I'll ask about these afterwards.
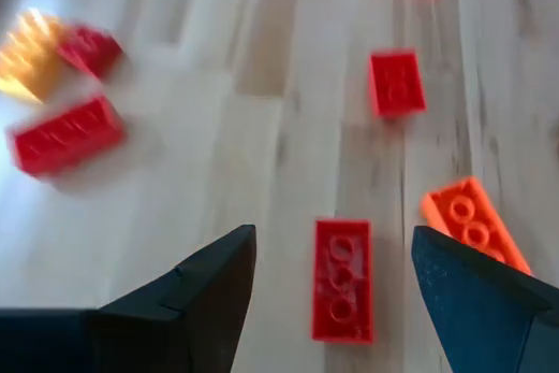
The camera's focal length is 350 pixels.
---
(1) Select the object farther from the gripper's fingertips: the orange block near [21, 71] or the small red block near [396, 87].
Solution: The orange block
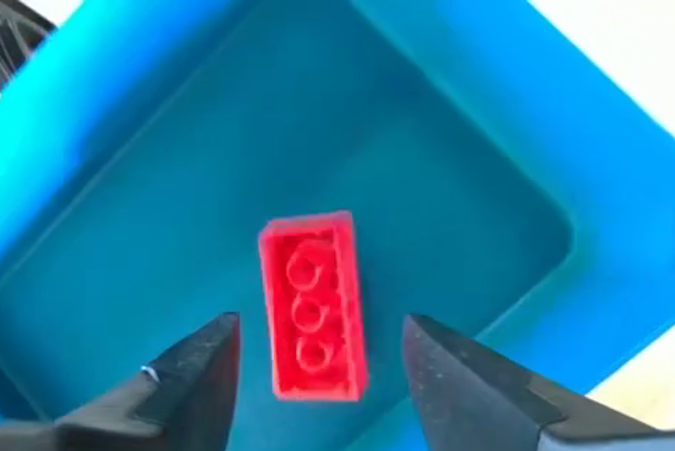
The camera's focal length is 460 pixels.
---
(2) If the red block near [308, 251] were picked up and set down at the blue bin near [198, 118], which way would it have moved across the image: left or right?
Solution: Left
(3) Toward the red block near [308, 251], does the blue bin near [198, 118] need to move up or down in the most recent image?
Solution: Down
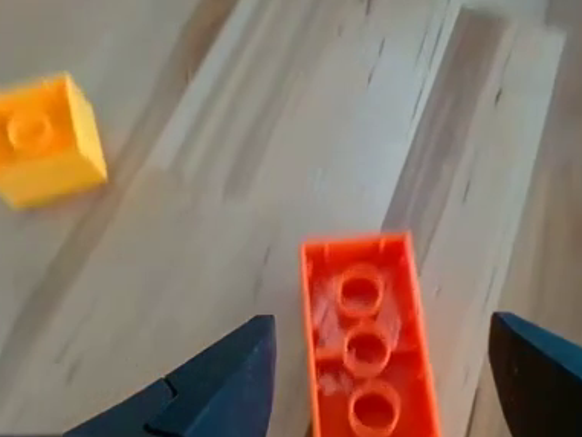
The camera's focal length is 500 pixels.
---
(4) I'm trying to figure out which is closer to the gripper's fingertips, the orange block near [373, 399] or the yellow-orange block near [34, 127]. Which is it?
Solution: The orange block
